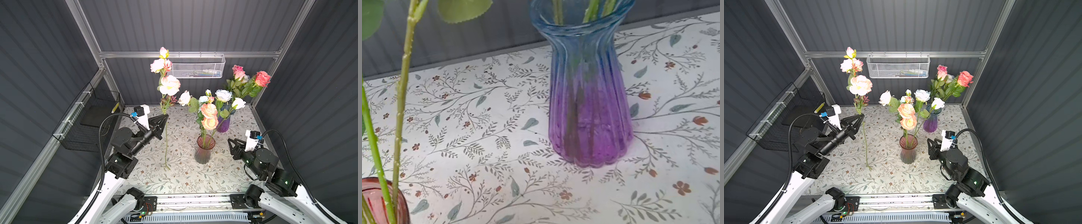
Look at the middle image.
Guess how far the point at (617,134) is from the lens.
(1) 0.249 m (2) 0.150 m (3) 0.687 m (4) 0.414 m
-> 4
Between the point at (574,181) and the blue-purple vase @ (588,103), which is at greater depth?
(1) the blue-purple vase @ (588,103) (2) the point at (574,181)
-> 2
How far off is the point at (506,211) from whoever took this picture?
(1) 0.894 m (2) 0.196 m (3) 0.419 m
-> 3
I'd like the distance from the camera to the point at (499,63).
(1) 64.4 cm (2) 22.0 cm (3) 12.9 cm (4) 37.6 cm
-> 1
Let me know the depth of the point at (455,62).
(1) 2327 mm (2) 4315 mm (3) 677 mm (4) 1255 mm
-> 3
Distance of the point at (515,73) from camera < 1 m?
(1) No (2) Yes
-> 2
